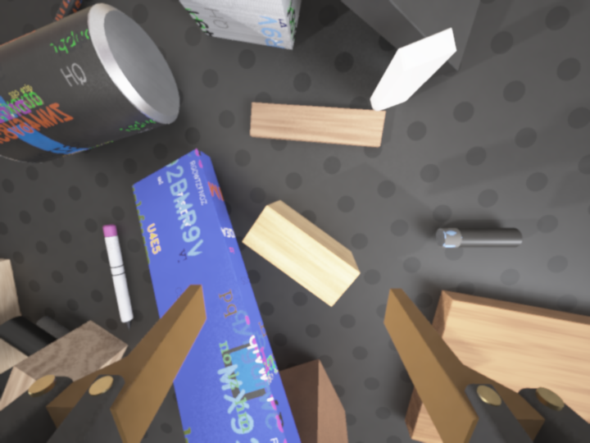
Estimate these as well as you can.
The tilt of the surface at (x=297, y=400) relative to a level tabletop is 90 deg.
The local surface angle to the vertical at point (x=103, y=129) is 17 deg.
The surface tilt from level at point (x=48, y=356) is 90 deg.
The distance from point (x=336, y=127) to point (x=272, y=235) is 9.3 cm.
